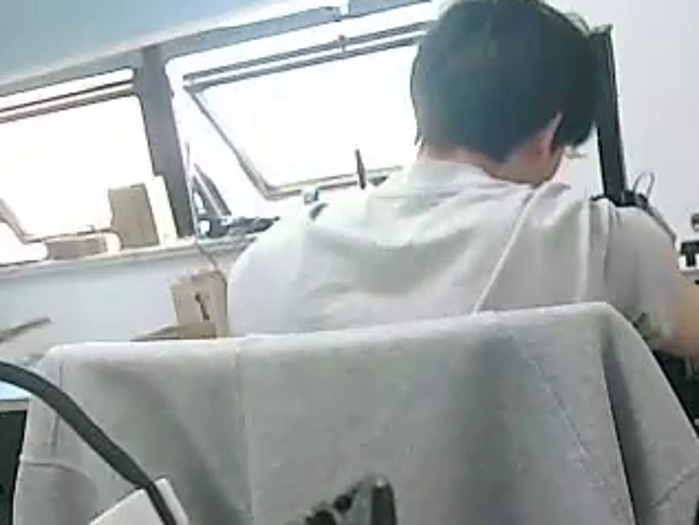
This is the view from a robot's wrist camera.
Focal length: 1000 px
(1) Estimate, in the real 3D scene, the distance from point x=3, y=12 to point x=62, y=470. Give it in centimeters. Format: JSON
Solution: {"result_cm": 204.8}
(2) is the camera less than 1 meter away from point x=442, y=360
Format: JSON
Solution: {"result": true}
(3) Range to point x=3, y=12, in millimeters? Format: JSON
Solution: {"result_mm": 2517}
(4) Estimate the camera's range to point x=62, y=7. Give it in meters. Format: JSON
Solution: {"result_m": 2.432}
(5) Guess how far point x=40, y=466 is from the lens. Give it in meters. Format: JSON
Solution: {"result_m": 0.700}
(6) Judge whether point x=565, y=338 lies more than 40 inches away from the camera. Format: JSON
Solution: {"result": false}
